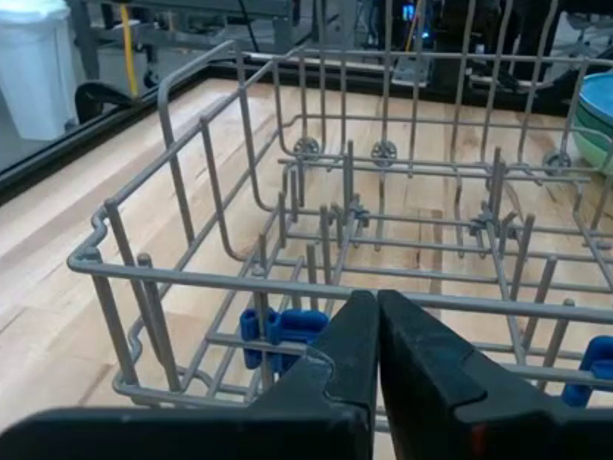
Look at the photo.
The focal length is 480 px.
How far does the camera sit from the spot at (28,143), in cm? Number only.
270.5
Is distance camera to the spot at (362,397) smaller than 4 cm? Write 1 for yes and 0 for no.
0
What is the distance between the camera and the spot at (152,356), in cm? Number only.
27.4
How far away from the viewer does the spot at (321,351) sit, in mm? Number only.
74
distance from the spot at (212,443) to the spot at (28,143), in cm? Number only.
311.1
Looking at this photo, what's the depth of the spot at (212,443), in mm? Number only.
36
